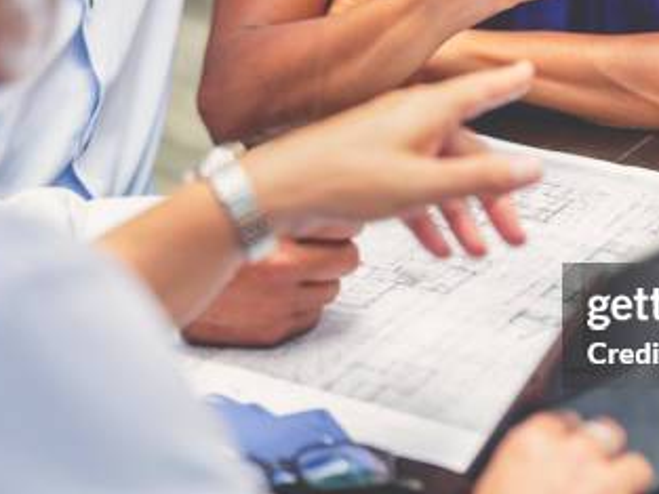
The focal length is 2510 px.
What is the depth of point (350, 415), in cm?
146.7
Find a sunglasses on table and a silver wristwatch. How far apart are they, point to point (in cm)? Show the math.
Sunglasses on table: pixel (335, 469), depth: about 139.2 cm
Silver wristwatch: pixel (238, 200), depth: about 142.6 cm
Gap in the image plane: about 16.0 cm
Depth gap = 142.6 - 139.2 = 3.4 cm
Distance = sqrt(gap in the image plane^2 + depth gap^2) = sqrt(16.0^2 + 3.4^2) = 16.4 cm
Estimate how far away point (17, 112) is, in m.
1.877
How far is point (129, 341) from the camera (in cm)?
111.6
